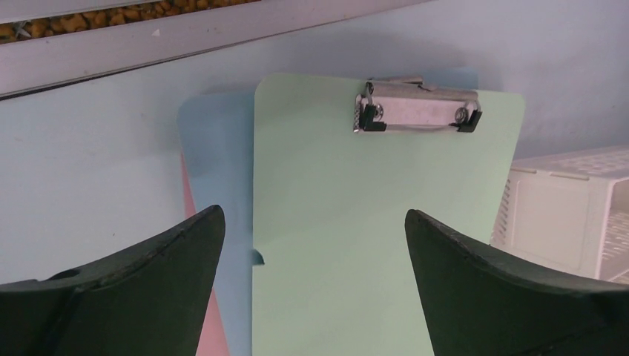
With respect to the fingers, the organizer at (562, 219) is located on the right.
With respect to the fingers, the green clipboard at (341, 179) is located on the right.
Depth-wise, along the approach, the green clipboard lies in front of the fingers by 52 millimetres.
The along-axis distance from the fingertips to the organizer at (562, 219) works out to 52 millimetres.
